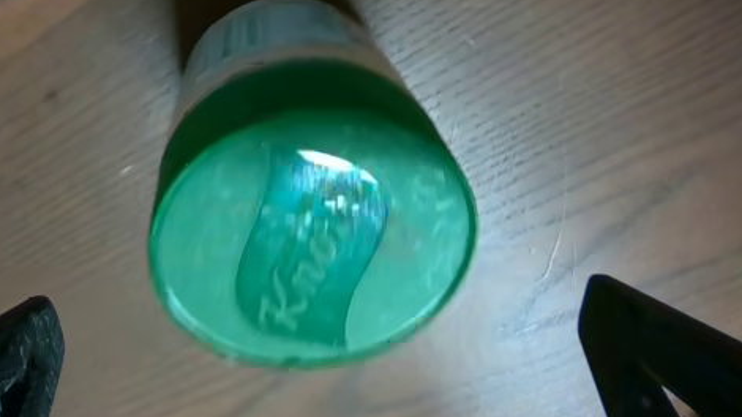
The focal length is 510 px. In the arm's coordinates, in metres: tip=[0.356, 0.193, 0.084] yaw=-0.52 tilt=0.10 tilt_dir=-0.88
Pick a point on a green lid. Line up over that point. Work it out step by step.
Green lid: at (313, 226)
Spot straight below the gripper: (303, 292)
Offset right in the image ~ 0.001 m
Offset up in the image ~ 0.016 m
Image right, in the arm's axes = (cos(yaw), sin(yaw)) = (cos(-0.52), sin(-0.52)) = (0.868, -0.497)
Image up, in the arm's axes = (-sin(yaw), cos(yaw)) = (0.497, 0.868)
Move = offset right * image right + offset up * image up = 0.001 * (0.868, -0.497) + 0.016 * (0.497, 0.868) = (0.009, 0.013) m
Goal = tip + move = (0.356, 0.193) + (0.009, 0.013) = (0.365, 0.206) m
Distance to move = sqrt(0.009**2 + 0.013**2) = 0.016 m
Lined up before the move (within 0.02 m)? 0.016 < 0.02, so yes
